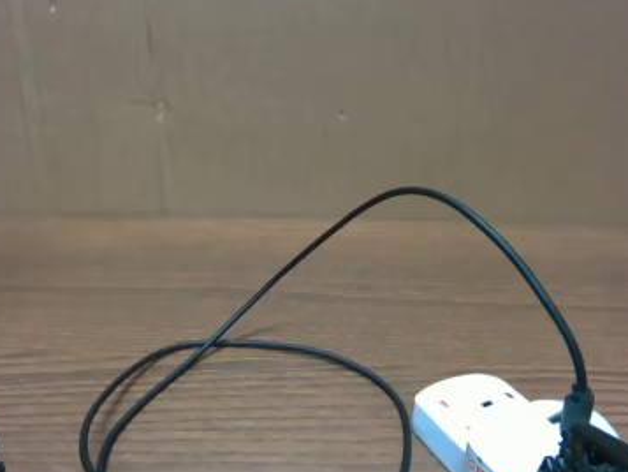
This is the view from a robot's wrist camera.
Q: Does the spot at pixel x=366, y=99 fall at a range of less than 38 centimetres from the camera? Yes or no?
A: no
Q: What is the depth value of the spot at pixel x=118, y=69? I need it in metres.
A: Roughly 0.577 metres from the viewpoint.
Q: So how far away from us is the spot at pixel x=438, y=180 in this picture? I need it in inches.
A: About 24.4 inches from the camera.
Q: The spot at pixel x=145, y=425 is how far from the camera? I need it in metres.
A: I'd say 0.345 metres.
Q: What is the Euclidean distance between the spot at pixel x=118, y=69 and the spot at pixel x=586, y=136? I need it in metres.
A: Around 0.484 metres, point to point.
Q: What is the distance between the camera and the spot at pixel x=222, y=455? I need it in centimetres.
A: Somewhere near 32.5 centimetres.
